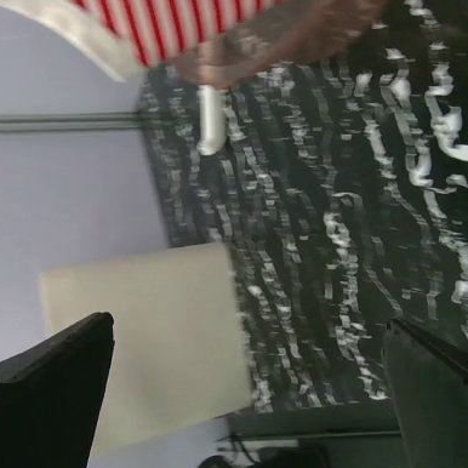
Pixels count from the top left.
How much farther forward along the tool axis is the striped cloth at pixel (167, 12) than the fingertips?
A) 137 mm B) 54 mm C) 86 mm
A
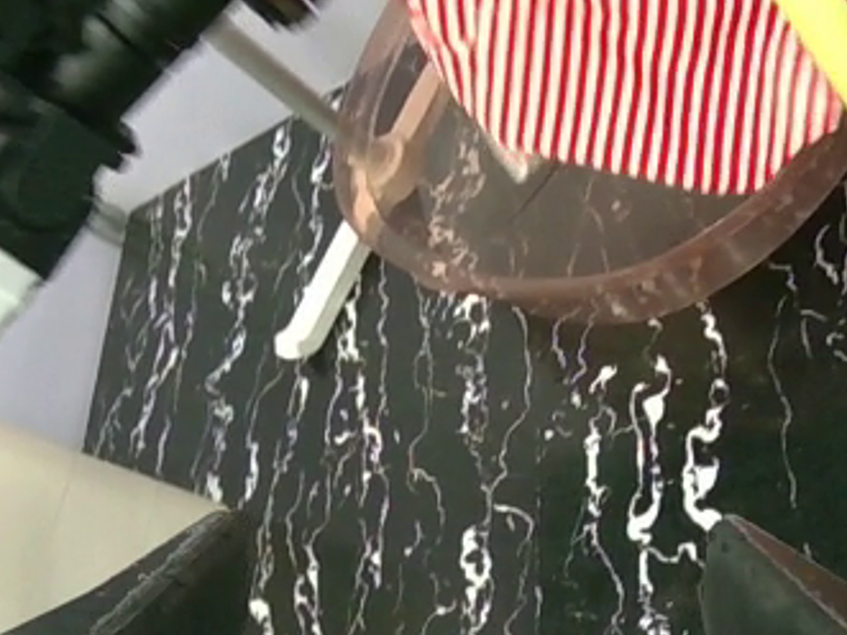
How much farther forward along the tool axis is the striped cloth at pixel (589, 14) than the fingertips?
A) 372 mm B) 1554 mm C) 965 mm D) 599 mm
A
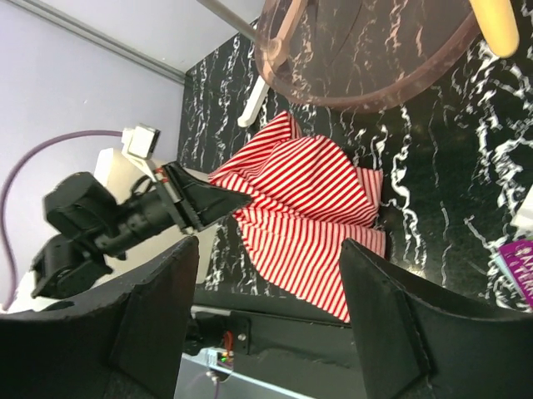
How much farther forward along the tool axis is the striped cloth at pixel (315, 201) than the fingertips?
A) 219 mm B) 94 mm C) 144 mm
A
